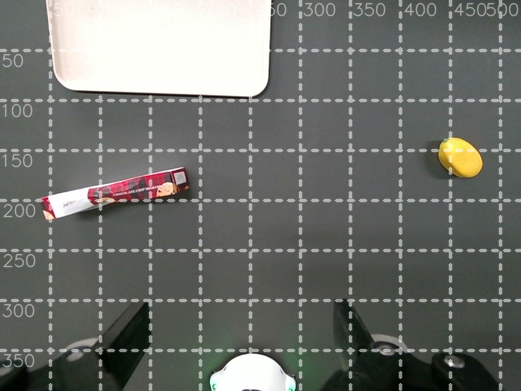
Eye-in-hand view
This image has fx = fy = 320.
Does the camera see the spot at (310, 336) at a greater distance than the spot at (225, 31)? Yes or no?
Yes.

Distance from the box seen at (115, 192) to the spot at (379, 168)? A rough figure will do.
The distance of the spot at (379, 168) from the box seen at (115, 192) is about 46 cm.

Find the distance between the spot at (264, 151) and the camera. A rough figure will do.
The estimated depth of the spot at (264, 151) from the camera is 56 cm.

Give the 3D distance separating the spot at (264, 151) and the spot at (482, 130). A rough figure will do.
The spot at (264, 151) and the spot at (482, 130) are 38 cm apart.

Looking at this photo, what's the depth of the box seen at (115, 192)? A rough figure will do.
By my estimate, the box seen at (115, 192) is 52 cm from the camera.

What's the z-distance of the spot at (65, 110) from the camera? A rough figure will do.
The estimated depth of the spot at (65, 110) from the camera is 53 cm.

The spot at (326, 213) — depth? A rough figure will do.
In camera coordinates, the spot at (326, 213) has a depth of 58 cm.

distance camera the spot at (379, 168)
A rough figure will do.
The range from the camera to the spot at (379, 168) is 56 cm.

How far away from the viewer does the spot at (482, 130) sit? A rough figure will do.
The z-distance from the camera to the spot at (482, 130) is 55 cm.

